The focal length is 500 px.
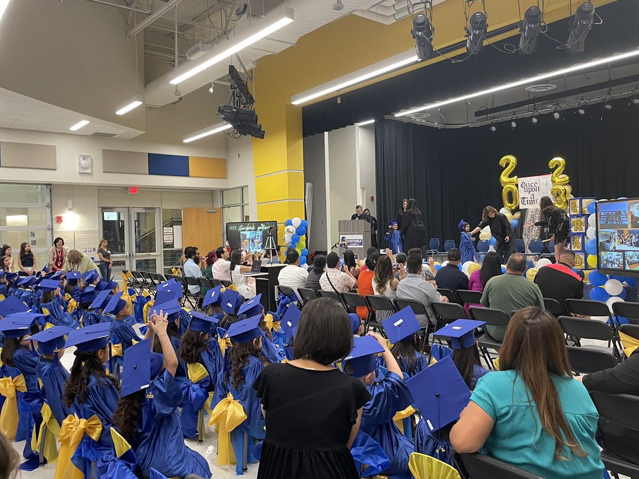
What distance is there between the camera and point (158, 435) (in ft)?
7.79

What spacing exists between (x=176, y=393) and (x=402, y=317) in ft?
3.93

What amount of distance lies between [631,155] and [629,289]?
8211 mm

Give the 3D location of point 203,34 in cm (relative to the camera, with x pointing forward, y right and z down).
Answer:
(1201, -276, -491)

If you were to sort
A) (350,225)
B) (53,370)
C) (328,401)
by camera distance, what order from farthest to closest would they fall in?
(350,225) → (53,370) → (328,401)

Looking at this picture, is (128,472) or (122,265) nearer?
(128,472)

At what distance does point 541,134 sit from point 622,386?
1382 cm

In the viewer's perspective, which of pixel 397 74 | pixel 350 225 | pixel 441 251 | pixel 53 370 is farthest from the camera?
pixel 441 251

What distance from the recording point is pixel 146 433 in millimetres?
2381

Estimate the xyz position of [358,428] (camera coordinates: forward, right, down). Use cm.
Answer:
(173, 14, 66)

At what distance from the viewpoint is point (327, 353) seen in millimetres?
1738

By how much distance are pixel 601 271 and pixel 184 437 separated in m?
5.20

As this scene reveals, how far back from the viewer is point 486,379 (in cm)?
157

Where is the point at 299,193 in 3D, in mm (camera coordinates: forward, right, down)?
(12648, -517, -1156)

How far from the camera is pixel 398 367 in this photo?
6.92 ft

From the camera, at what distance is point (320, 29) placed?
10.8m

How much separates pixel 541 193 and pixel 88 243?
1199 cm

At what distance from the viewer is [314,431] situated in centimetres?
164

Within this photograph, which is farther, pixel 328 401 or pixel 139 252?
pixel 139 252

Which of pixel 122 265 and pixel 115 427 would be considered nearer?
pixel 115 427

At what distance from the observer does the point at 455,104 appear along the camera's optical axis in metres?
15.2

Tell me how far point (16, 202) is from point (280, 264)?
24.6 feet

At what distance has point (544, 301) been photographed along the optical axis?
4.73 metres
